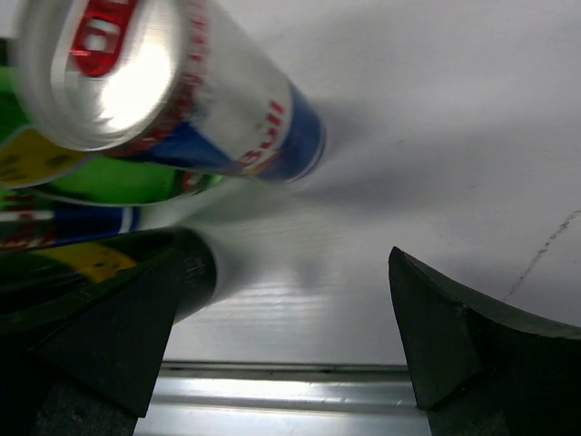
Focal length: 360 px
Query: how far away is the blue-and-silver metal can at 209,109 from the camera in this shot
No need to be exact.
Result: 0.10 m.
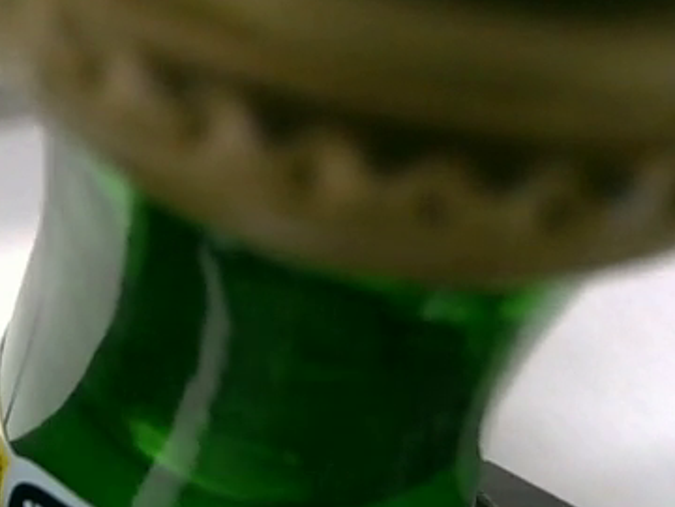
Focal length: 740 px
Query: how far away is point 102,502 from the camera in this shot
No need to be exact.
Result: 0.06 m.
